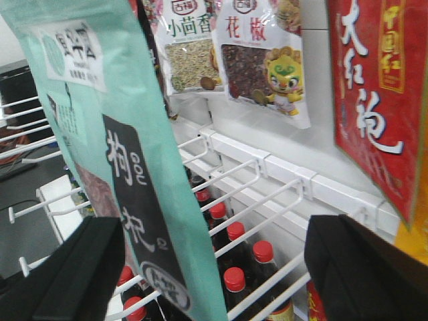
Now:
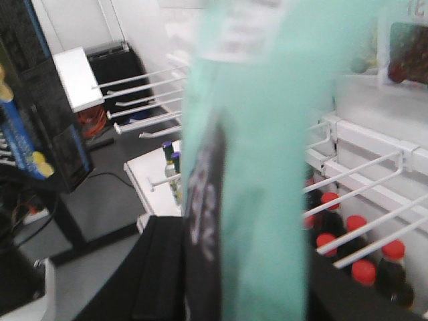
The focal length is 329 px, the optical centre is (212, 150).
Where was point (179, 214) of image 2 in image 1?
hidden
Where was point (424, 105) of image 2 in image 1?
[268, 117]
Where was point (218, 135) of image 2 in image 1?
moved
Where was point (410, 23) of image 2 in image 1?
[233, 44]
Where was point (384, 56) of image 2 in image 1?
[224, 74]
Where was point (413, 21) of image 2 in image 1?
[234, 42]
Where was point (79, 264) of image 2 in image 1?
out of view
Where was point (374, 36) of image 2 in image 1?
[214, 56]
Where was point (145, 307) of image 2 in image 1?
on the gripper
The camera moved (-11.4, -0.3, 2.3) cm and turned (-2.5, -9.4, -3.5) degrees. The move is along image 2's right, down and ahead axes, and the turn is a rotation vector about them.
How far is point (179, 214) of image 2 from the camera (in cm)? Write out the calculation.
In image 1: hidden, so can't triangulate
Depth ≈ 95.8 cm
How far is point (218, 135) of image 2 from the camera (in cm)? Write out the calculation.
In image 1: it moved, so can't triangulate
Depth ≈ 7.3 cm
